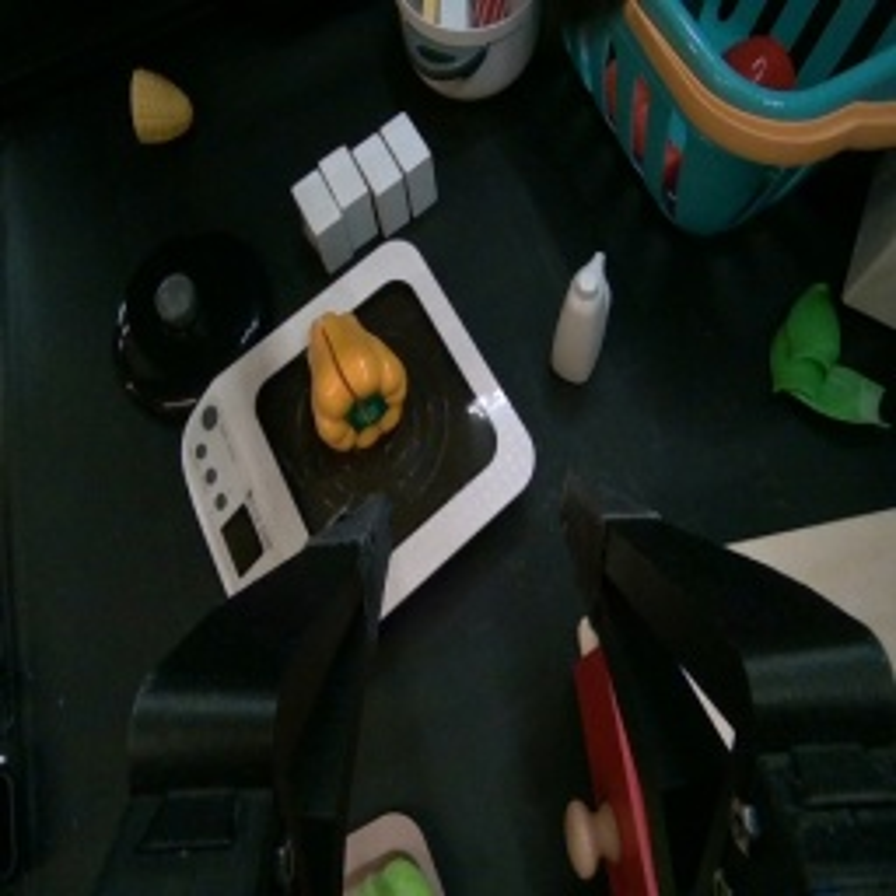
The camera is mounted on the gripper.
If a bug swapped left and right in a detector, which object would it wrongly call the left one, the small white bottle at <586, 316> or the yellow toy pepper at <348, 379>?
[A] the yellow toy pepper
[B] the small white bottle
=> [B]
If the left and right halves of the photo were swapped, would the small white bottle at <586, 316> end up in the left half?
[A] yes
[B] no
=> [A]
